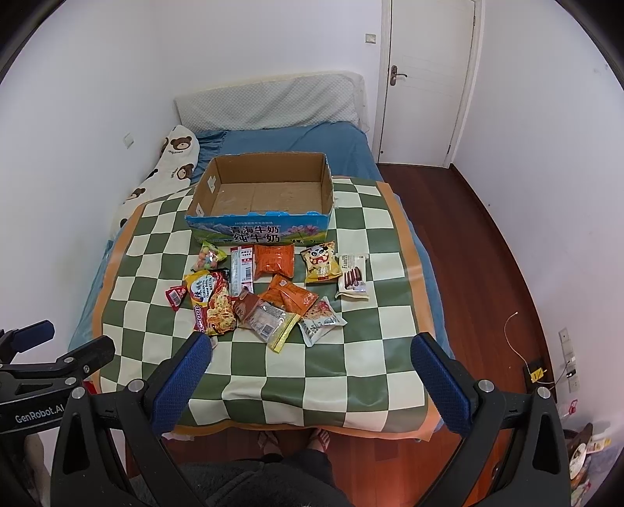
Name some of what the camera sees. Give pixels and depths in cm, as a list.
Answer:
- box (270, 192): 66.5 cm
- noodle bag (211, 301): 48.4 cm
- white door (424, 78): 138.5 cm

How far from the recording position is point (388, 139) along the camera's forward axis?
1.925 metres

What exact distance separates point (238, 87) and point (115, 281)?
1.718 m

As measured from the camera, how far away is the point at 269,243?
21.95 inches

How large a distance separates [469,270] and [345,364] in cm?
142.9

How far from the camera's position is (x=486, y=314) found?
3.956 ft

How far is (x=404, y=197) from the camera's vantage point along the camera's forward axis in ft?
5.852

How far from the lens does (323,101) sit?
5.175 ft

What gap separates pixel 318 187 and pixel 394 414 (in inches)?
23.90

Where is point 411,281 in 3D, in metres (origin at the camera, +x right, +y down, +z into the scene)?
(0.229, 0.041, 0.508)

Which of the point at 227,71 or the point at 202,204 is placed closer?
the point at 202,204

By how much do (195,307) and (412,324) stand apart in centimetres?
45.7

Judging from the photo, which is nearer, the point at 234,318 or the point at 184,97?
the point at 234,318

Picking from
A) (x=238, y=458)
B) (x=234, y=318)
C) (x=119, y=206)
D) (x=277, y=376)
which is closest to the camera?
(x=277, y=376)

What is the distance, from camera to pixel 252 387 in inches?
15.36

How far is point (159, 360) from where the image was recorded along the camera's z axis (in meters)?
0.422

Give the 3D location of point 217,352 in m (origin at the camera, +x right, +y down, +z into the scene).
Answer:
(-0.190, 0.183, 0.448)

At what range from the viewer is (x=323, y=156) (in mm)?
630
